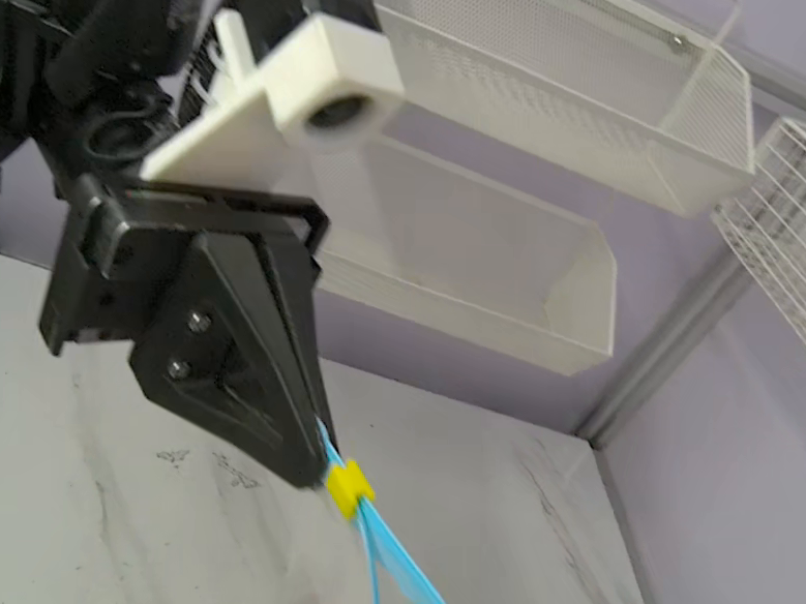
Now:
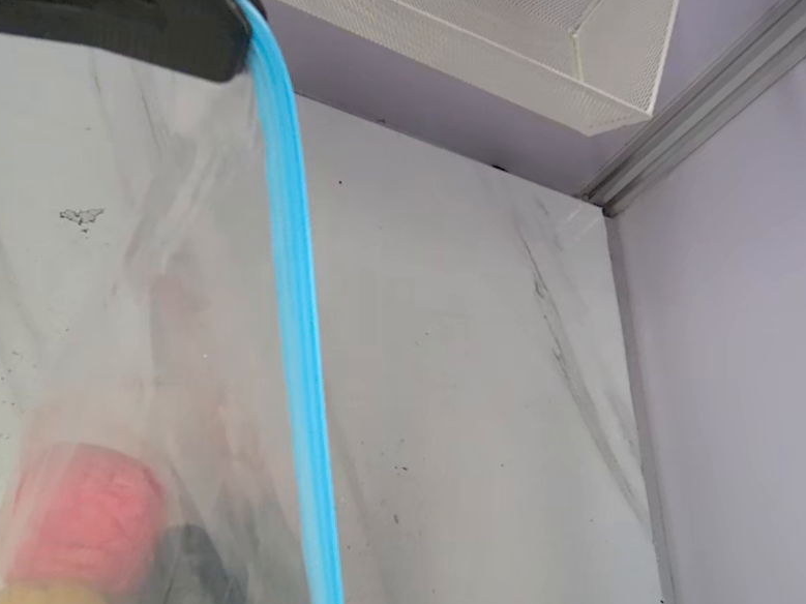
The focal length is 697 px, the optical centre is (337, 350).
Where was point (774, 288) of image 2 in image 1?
[742, 489]
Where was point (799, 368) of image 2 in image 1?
[777, 553]
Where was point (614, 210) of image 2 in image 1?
[599, 444]
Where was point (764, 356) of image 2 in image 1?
[747, 547]
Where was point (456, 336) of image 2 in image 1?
[482, 548]
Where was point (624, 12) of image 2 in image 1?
[579, 288]
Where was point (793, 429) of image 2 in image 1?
out of view
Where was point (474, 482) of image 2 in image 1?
out of view
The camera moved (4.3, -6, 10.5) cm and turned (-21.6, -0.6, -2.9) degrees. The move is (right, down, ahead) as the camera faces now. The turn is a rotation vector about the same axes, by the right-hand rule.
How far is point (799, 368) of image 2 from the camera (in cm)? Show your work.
Same point in image 1: (777, 553)
Lens distortion: small, but non-square pixels can throw off triangulation
Estimated depth ≈ 50.5 cm
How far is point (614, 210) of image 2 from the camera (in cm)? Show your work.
Same point in image 1: (599, 444)
Lens distortion: small, but non-square pixels can throw off triangulation
Estimated depth ≈ 72.1 cm
